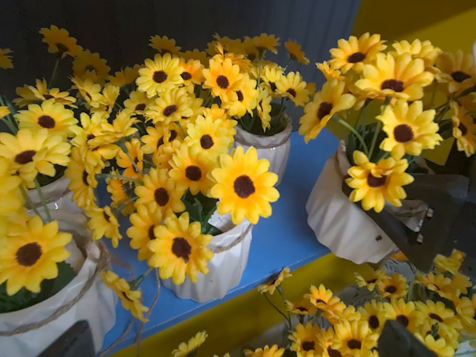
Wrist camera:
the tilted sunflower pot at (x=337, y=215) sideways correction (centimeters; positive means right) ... 9.2
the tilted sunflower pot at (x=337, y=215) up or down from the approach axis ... down
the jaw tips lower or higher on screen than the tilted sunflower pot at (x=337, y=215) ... lower
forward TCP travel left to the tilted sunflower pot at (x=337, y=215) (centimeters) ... 15.4
